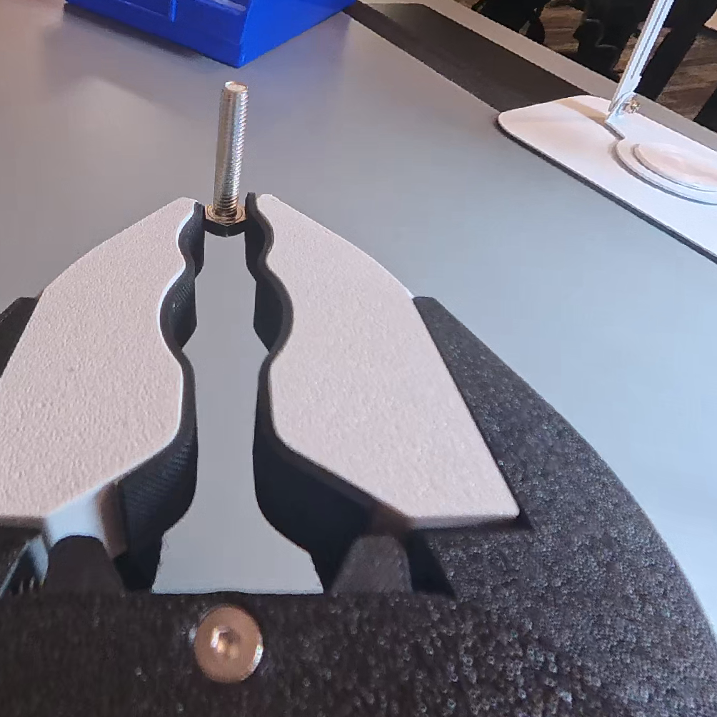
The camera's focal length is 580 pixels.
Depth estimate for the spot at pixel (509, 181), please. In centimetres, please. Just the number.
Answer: 40.6
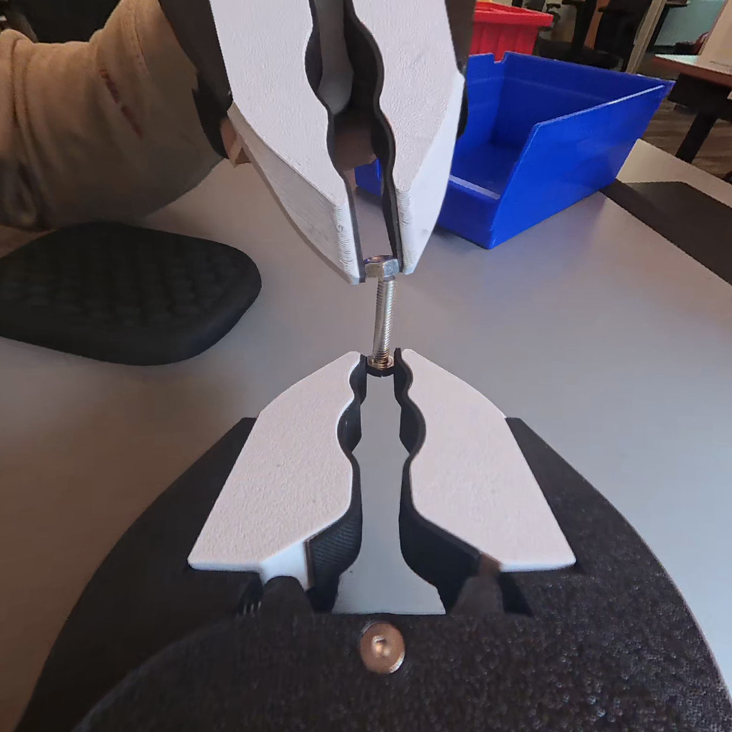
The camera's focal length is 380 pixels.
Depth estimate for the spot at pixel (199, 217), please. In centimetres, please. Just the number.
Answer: 37.6
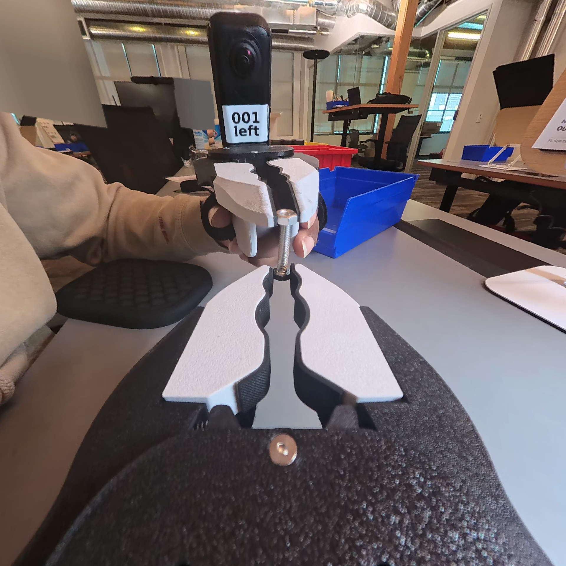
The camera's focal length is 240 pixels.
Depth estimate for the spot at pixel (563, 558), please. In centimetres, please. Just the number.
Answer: 12.1
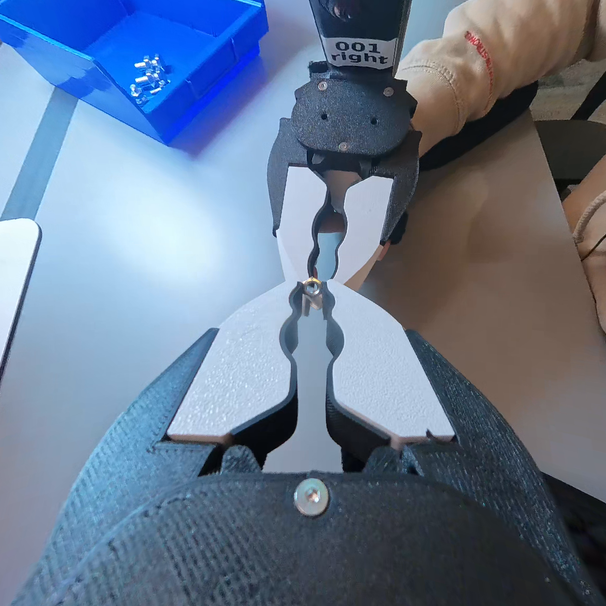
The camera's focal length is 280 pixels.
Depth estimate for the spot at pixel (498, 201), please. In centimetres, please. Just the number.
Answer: 26.7
